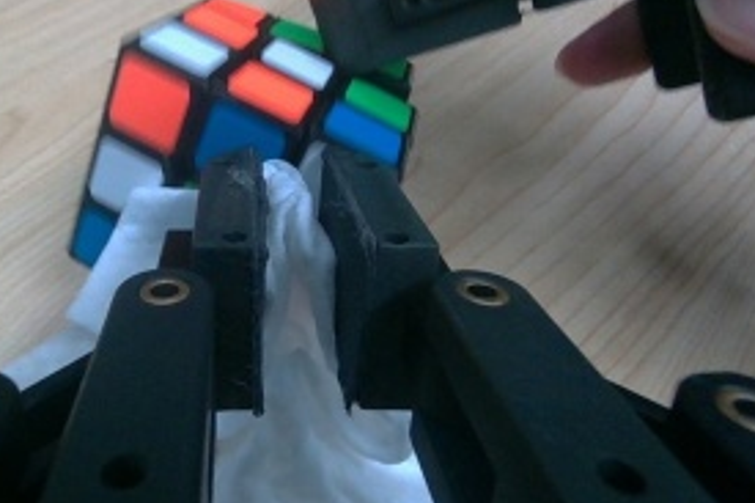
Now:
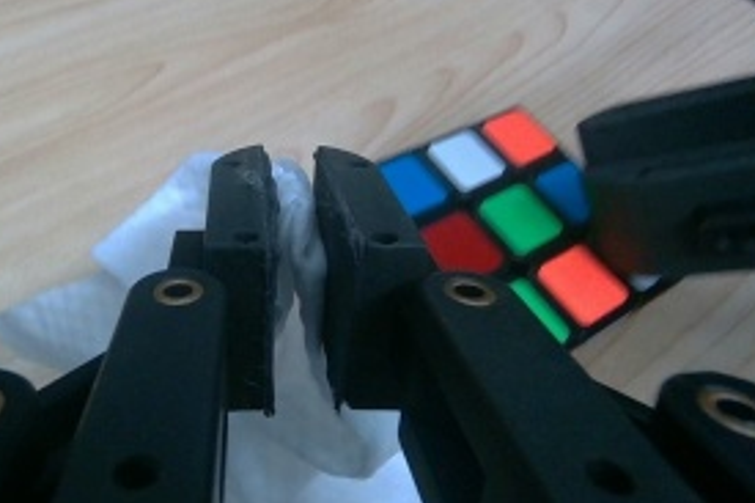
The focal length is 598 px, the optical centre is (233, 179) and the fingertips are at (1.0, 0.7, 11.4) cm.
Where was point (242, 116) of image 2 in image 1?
[77, 31]
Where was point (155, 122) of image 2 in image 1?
out of view
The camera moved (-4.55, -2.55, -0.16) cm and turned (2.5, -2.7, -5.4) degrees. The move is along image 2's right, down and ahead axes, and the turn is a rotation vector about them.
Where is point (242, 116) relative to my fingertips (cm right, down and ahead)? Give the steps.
Same point in image 1: (77, 31)
Lens distortion: small
Without the rotation = (77, 31) rotated by (-2.5, 2.7, 5.4) degrees = (121, 47)
Disparity in x = 121 - 242 = -121 px
Pixels from centre = 121 - 233 = -112 px
Depth = (focal length · move right - pixels from centre · move ahead) / disparity = (598 · (-4.55) - (-112) · (-0.16)) / (-121) = (-2720.9 - 17.92) / (-121) = -2738.82 / (-121) = 22.6 cm
Right of the camera = (x - centre x) · depth / focal length = (242 - 233) · 22.6 / 598 = 0.3 cm
Down from the camera = (y - centre y) · depth / focal length = (116 - 179) · 22.6 / 598 = -2.4 cm
From the fingertips = (right, down, depth) - fingertips = (0.3, -2.4, 22.6) - (1.0, 0.7, 11.4) = (-0.7, -3.1, 11.2) cm
Between the fingers? no
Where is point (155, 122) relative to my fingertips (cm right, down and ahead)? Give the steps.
Same point in image 1: out of view, so can't triangulate
Depth by eye ≈ 21.8 cm
Right of the camera = (x - centre x) · depth / focal length = (155 - 233) · 21.8 / 598 = -2.8 cm
Down from the camera = (y - centre y) · depth / focal length = (122 - 179) · 21.8 / 598 = -2.1 cm
From the fingertips = (right, down, depth) - fingertips = (-2.8, -2.1, 21.8) - (1.0, 0.7, 11.4) = (-3.8, -2.8, 10.4) cm
Between the fingers? no
